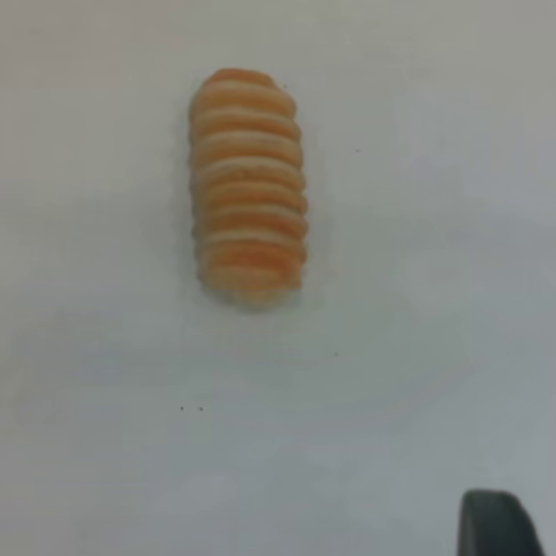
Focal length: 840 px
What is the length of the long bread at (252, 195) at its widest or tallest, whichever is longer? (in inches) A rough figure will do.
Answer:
around 6 inches
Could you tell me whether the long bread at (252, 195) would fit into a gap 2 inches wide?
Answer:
no
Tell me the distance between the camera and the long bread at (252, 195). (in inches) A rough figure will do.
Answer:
around 18 inches
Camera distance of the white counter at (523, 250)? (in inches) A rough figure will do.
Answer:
around 20 inches
